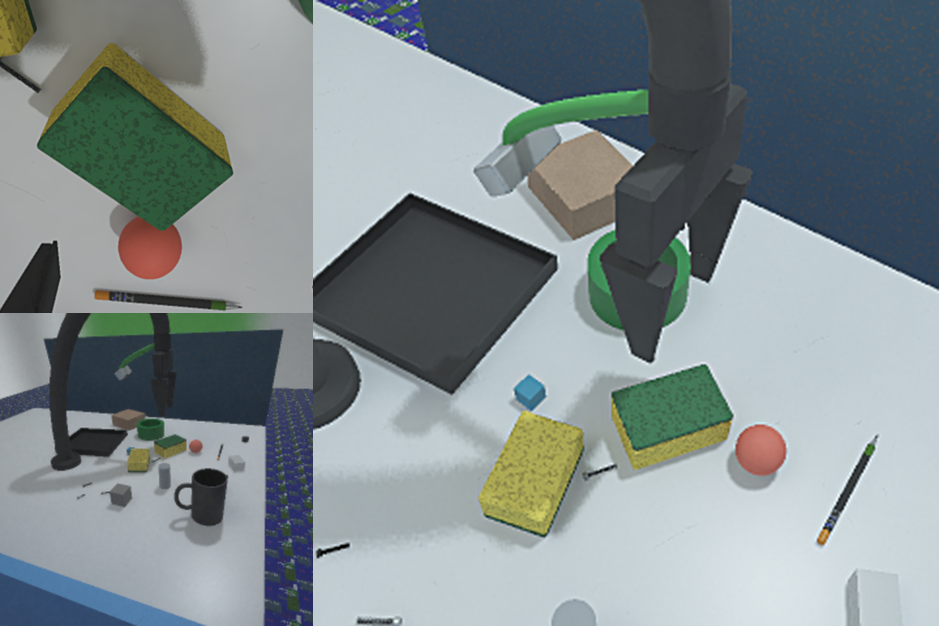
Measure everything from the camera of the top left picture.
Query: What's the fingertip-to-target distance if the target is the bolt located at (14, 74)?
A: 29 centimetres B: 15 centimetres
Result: B
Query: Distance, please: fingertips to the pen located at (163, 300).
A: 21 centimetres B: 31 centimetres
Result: A
